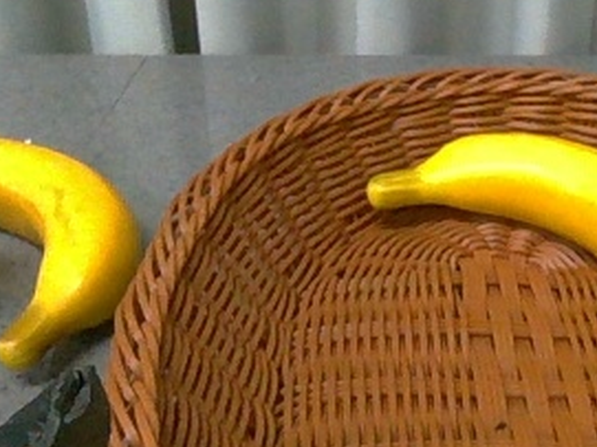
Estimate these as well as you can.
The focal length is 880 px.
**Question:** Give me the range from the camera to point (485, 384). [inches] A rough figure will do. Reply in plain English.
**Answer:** From the lens, point (485, 384) is about 12 in away.

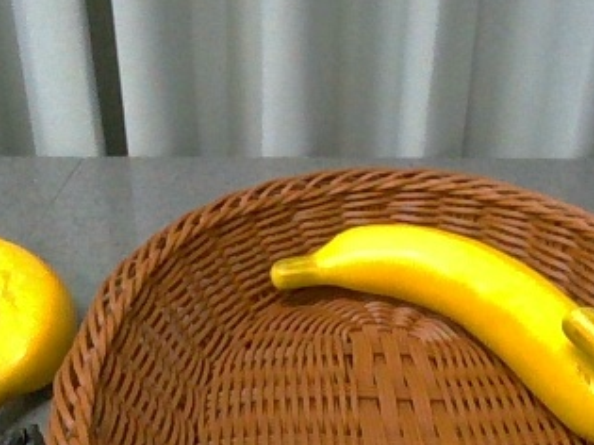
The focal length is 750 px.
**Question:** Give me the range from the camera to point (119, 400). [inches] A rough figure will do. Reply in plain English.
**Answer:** From the lens, point (119, 400) is about 11 in away.

